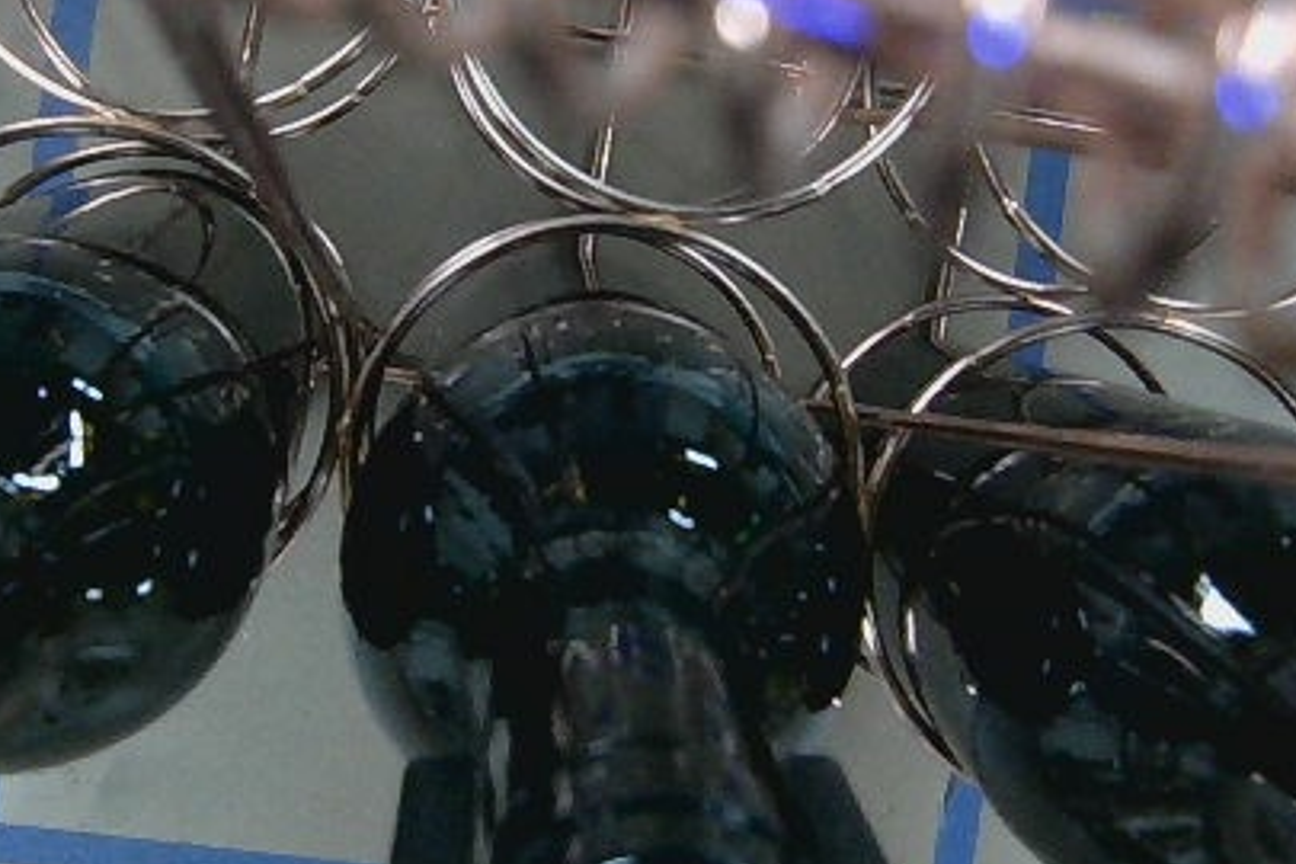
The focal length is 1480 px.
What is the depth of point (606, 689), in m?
0.142
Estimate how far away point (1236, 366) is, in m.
0.360
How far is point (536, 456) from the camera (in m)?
0.191
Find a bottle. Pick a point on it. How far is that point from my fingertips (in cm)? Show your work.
Where the fingertips would meet: at (618, 847), depth ≈ 16.0 cm
Bottle: at (603, 542), depth ≈ 17.5 cm
Forward = object depth - fingertip depth = 17.5 - 16.0 = 1.5 cm
Right of the fingertips ≈ -0.1 cm
Down from the fingertips ≈ -3.0 cm
Distance = sqrt(forward^2 + right^2 + down^2) = sqrt(1.5^2 + (-0.1)^2 + (-3.0)^2) = 3.4 cm
